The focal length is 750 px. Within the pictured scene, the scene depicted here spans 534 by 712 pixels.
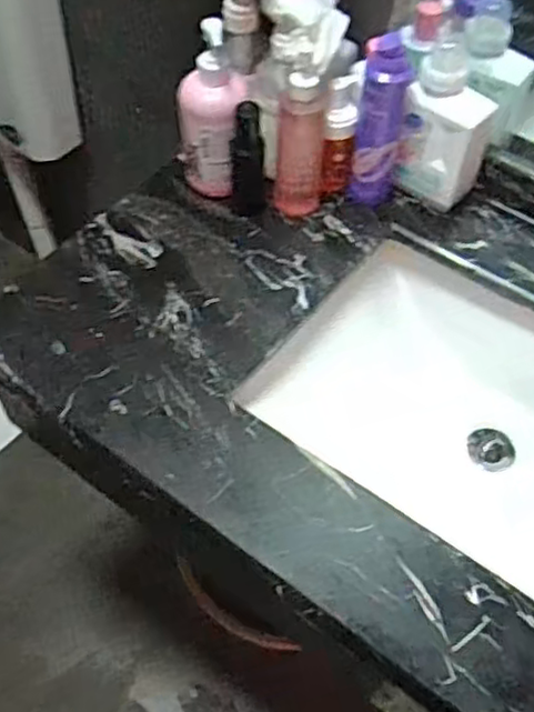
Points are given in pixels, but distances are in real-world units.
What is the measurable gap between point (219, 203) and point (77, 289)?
18.7 cm

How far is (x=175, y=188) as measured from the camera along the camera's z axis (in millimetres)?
860

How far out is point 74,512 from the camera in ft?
4.58

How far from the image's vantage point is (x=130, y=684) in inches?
47.75

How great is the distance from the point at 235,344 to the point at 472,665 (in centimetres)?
35.6

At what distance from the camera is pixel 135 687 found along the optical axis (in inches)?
47.78

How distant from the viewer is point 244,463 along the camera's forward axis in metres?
0.66

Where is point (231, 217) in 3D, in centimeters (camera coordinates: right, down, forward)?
(-3.9, -15.4, 84.3)

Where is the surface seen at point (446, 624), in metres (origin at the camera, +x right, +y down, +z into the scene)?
(0.140, 0.209, 0.581)

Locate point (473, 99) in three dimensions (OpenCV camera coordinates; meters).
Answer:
(0.207, -0.257, 0.768)

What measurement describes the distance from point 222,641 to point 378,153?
852 millimetres

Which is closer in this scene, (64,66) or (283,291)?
(283,291)

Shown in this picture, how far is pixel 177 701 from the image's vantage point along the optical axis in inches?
47.37

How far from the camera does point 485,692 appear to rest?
551 mm

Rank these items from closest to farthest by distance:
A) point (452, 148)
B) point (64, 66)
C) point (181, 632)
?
1. point (452, 148)
2. point (64, 66)
3. point (181, 632)

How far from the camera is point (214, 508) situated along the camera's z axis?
0.63 metres

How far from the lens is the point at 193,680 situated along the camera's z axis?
122.1 cm

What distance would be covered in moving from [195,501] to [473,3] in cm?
57.6

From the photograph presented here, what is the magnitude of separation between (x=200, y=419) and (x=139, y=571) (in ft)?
2.35

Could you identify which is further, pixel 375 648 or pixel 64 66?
pixel 64 66

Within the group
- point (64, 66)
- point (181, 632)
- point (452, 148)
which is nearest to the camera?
point (452, 148)

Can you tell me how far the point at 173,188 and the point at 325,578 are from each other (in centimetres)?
47.5
